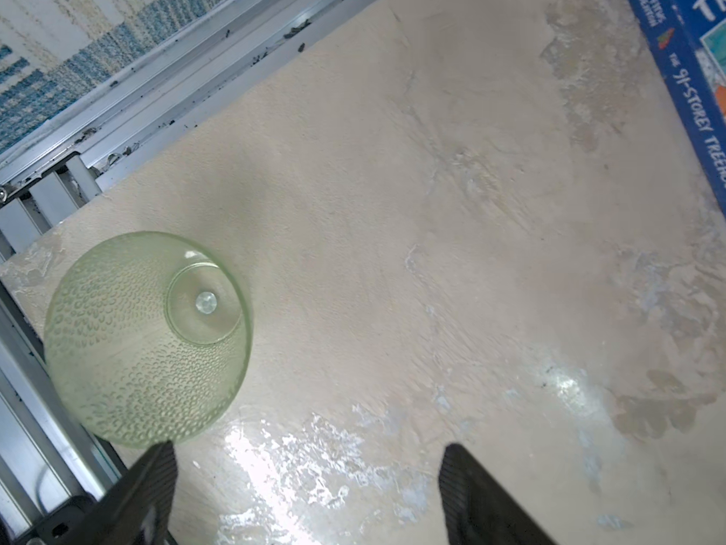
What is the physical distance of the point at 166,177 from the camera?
211mm

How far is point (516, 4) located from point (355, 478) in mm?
313

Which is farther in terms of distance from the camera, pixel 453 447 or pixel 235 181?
pixel 235 181

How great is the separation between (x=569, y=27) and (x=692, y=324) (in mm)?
207

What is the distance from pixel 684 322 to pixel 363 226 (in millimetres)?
231

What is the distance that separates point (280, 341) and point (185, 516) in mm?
122

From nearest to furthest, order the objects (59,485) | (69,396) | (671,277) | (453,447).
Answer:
1. (453,447)
2. (69,396)
3. (59,485)
4. (671,277)

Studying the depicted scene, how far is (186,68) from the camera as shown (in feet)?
0.82

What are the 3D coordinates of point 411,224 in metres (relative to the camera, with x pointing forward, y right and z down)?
(0.246, 0.029, -0.030)

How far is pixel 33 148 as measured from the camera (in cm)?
23.3

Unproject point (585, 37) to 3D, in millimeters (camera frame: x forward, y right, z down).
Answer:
(265, 146, -148)

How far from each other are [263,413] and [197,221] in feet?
0.41

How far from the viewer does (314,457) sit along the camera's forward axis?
9.43 inches

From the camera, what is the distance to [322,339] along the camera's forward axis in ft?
0.78

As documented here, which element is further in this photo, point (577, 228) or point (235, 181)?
point (577, 228)

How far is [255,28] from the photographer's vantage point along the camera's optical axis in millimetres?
254

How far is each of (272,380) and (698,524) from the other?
30.9cm

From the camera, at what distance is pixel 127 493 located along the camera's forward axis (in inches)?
2.74

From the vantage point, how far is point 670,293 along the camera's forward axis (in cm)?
28.5

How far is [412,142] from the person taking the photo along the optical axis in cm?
24.4

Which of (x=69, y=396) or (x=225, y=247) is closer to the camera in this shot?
(x=69, y=396)

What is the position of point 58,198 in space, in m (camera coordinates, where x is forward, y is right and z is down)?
(0.215, -0.208, -0.047)

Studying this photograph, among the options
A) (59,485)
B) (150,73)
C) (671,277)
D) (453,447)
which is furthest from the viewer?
(671,277)
